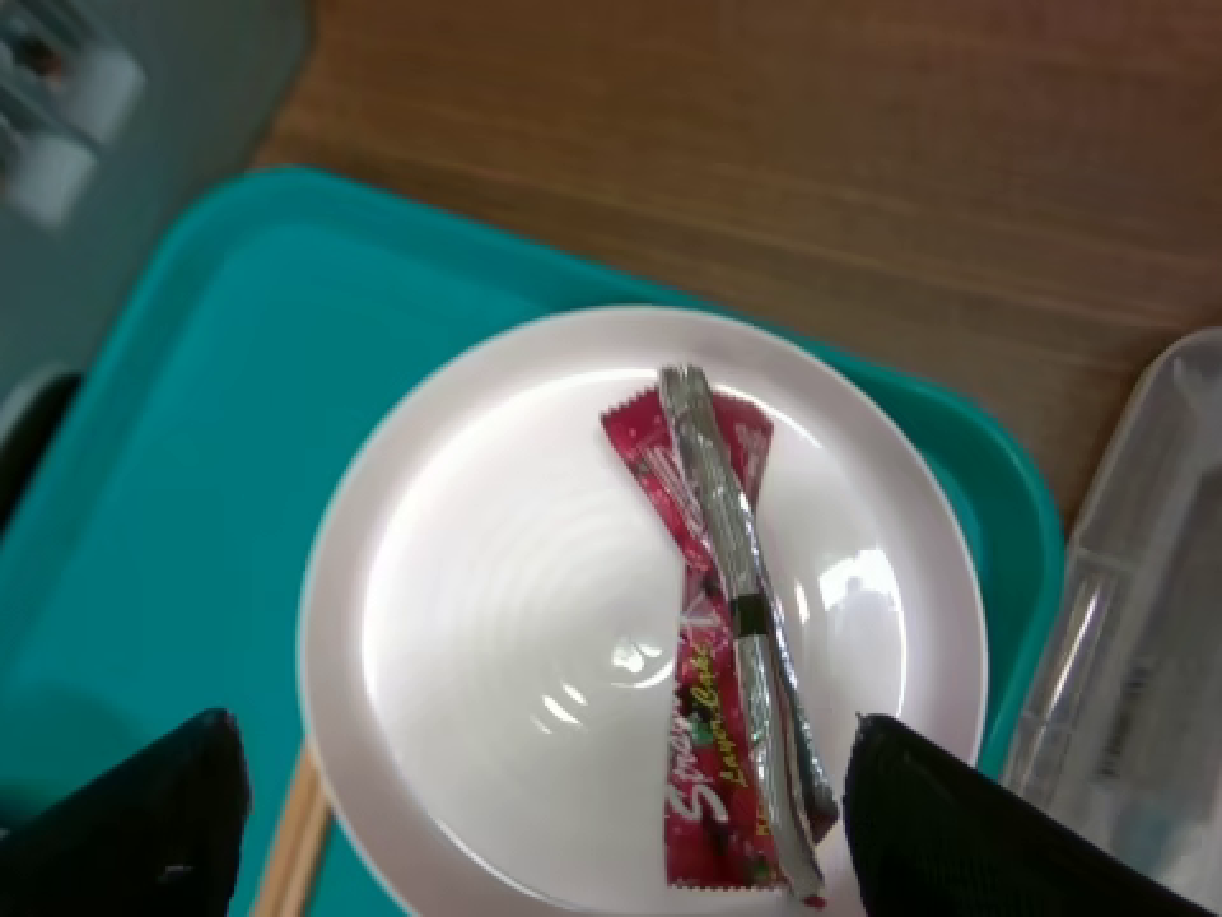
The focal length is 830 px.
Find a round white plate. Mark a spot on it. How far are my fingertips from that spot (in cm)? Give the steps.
Where the fingertips would meet: pixel (540, 758), depth ≈ 9.5 cm
Round white plate: pixel (497, 587), depth ≈ 25.2 cm
Forward = object depth − fingertip depth = 25.2 − 9.5 = 15.7 cm
Right of the fingertips ≈ -1.3 cm
Down from the fingertips ≈ 0.5 cm
Distance = √(forward² + right² + down²) = √(15.7² + (-1.3)² + 0.5²) = 15.8 cm
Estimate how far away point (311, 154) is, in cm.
31.5
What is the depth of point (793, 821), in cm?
18.6
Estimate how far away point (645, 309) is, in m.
0.243
